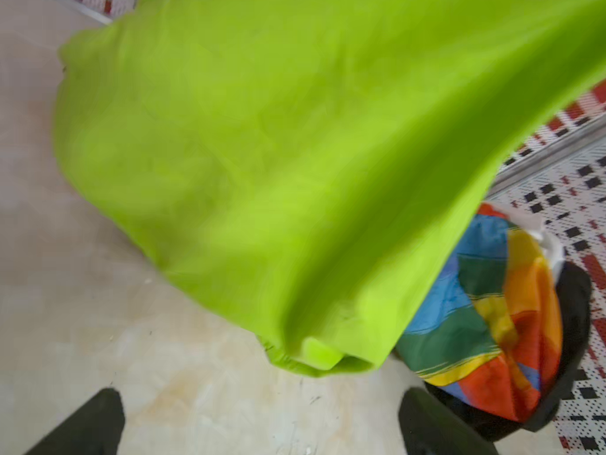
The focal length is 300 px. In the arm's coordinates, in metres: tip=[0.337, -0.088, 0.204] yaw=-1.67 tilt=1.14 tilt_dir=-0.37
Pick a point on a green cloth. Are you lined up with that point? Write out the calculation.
Green cloth: at (291, 121)
Where the gripper would land if lowered straight down: (131, 436)
Gap right in the picture ≈ -0.002 m
Gap up in the picture ≈ 0.096 m
Picture right, in the arm's axes = (cos(yaw), sin(yaw)) = (cos(-1.67), sin(-1.67)) = (-0.099, -0.995)
Picture up, in the arm's axes = (-sin(yaw), cos(yaw)) = (0.995, -0.099)
Move = gap right * picture right + gap up * picture up = -0.002 * (-0.099, -0.995) + 0.096 * (0.995, -0.099) = (0.096, -0.008) m
Goal = tip + move = (0.337, -0.088) + (0.096, -0.008) = (0.433, -0.096) m
Distance to move = sqrt(0.096^2 + (-0.008)^2) = 0.096 m
Lined up (within 0.02 m)? 0.096 >= 0.02, so no
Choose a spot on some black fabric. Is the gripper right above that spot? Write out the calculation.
Black fabric: at (492, 426)
Where the gripper would land if lowered straight down: (131, 436)
Gap right in the picture ≈ 0.393 m
Gap up in the picture ≈ 0.010 m
Picture right, in the arm's axes = (cos(yaw), sin(yaw)) = (cos(-1.67), sin(-1.67)) = (-0.099, -0.995)
Picture up, in the arm's axes = (-sin(yaw), cos(yaw)) = (0.995, -0.099)
Move = gap right * picture right + gap up * picture up = 0.393 * (-0.099, -0.995) + 0.010 * (0.995, -0.099) = (-0.029, -0.392) m
Goal = tip + move = (0.337, -0.088) + (-0.029, -0.392) = (0.308, -0.480) m
Distance to move = sqrt((-0.029)^2 + (-0.392)^2) = 0.393 m
Lined up (within 0.02 m)? 0.393 >= 0.02, so no
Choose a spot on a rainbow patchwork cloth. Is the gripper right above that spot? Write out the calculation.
Rainbow patchwork cloth: at (480, 341)
Where the gripper would land if lowered straight down: (131, 436)
Gap right in the picture ≈ 0.361 m
Gap up in the picture ≈ 0.090 m
Picture right, in the arm's axes = (cos(yaw), sin(yaw)) = (cos(-1.67), sin(-1.67)) = (-0.099, -0.995)
Picture up, in the arm's axes = (-sin(yaw), cos(yaw)) = (0.995, -0.099)
Move = gap right * picture right + gap up * picture up = 0.361 * (-0.099, -0.995) + 0.090 * (0.995, -0.099) = (0.054, -0.368) m
Goal = tip + move = (0.337, -0.088) + (0.054, -0.368) = (0.391, -0.456) m
Distance to move = sqrt(0.054^2 + (-0.368)^2) = 0.372 m
Lined up (within 0.02 m)? 0.372 >= 0.02, so no
